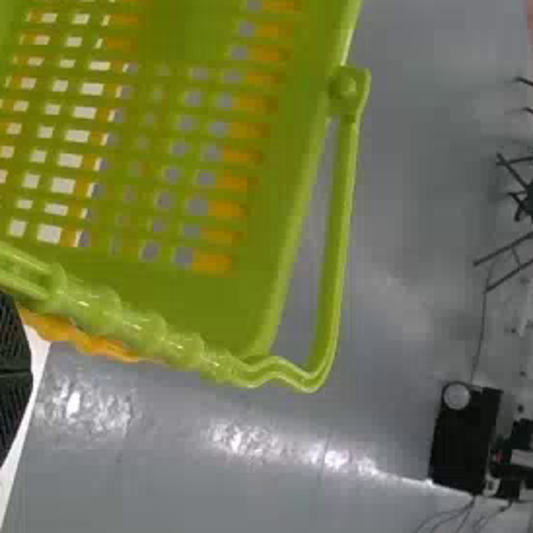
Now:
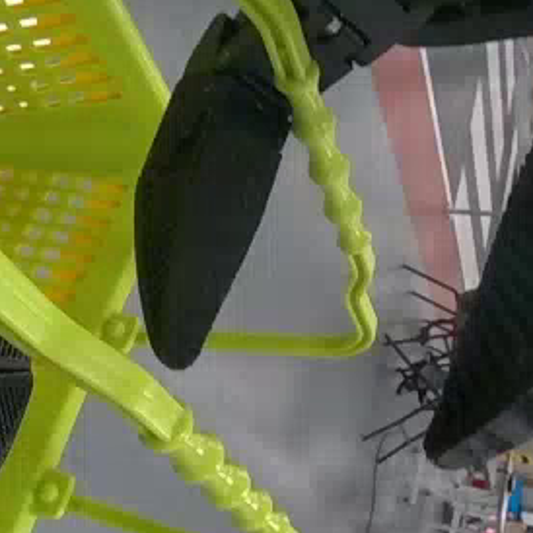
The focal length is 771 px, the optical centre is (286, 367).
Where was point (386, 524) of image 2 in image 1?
[494, 353]
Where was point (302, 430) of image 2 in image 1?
[415, 252]
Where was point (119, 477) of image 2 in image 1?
hidden
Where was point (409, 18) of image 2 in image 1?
out of view
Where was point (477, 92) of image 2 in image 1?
out of view
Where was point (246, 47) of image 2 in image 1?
out of view
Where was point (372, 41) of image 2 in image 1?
out of view
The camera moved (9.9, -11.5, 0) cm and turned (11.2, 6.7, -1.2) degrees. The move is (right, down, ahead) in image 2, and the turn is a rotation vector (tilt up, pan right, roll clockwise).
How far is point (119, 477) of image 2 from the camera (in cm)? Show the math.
In image 1: hidden, so can't triangulate
Estimated depth ≈ 212.9 cm
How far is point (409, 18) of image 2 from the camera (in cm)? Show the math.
In image 1: out of view, so can't triangulate
Estimated depth ≈ 19.4 cm
